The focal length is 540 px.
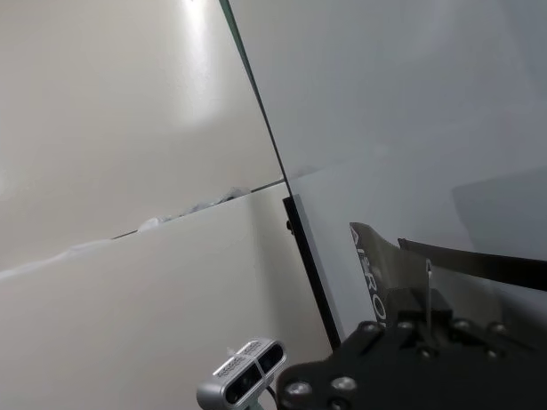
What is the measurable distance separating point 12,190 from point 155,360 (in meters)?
0.472

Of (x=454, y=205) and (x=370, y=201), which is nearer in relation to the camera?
(x=454, y=205)

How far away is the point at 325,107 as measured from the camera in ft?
1.750

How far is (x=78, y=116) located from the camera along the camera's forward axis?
3.854 feet

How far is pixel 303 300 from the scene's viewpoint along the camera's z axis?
107.0 cm

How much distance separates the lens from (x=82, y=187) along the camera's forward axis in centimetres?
115.5

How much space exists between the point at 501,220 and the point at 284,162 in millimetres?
610

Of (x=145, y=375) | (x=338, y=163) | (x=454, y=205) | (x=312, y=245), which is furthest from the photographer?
(x=145, y=375)

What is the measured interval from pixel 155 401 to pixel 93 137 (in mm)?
564

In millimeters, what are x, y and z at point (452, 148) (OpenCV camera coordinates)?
(101, -32, 306)

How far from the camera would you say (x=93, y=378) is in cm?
105.2

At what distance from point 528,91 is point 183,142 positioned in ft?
3.265

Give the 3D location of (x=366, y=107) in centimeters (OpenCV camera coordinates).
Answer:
(7.2, -7.6, 41.9)

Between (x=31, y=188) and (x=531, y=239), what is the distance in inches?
43.21

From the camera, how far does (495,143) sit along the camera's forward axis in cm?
26.2

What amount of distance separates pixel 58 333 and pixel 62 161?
35.9 cm

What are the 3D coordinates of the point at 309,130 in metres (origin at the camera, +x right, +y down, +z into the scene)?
(0.043, -0.087, 0.629)

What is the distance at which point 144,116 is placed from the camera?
1.178 meters

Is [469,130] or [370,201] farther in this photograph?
[370,201]

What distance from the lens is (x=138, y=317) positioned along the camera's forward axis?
3.494ft

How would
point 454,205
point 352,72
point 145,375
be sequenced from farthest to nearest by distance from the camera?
point 145,375 → point 352,72 → point 454,205

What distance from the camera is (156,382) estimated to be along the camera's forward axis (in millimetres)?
1057

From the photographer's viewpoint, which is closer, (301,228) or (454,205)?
(454,205)
